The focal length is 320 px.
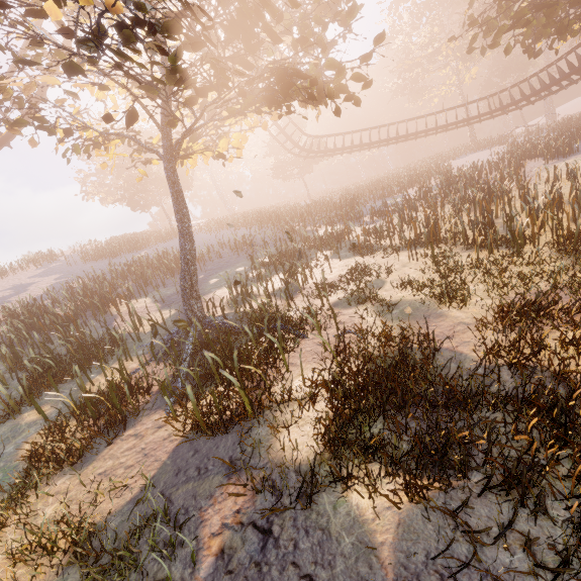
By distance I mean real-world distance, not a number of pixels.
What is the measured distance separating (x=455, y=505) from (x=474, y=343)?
11.3 ft

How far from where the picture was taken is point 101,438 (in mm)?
6831

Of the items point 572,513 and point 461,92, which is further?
point 461,92

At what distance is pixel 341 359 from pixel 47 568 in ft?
17.4

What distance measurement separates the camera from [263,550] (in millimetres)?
3911

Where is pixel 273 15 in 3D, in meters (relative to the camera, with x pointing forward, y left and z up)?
(5.44, 0.29, 4.76)

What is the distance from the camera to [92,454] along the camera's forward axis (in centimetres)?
659

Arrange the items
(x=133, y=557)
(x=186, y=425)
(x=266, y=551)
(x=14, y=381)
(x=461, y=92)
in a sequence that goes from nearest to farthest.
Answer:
(x=266, y=551) < (x=133, y=557) < (x=186, y=425) < (x=14, y=381) < (x=461, y=92)

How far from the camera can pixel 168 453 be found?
6.04 meters

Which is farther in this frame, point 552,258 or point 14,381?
point 14,381

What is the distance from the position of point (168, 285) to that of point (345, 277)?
1036cm

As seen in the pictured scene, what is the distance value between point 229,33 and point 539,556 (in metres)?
9.24

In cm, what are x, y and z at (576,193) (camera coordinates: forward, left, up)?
(1192, -1100, 374)

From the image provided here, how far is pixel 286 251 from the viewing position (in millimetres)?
17105

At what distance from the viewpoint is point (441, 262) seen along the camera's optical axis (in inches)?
430

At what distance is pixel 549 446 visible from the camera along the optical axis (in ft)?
12.9

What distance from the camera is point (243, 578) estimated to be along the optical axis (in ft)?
12.1

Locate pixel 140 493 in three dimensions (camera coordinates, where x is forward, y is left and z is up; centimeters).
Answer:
(535, 237, -322)

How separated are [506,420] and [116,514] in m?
5.87

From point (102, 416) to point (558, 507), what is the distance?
26.1 ft

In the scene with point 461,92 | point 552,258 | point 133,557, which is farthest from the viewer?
point 461,92

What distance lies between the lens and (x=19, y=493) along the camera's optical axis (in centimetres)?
614

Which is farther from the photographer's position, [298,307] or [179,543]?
[298,307]
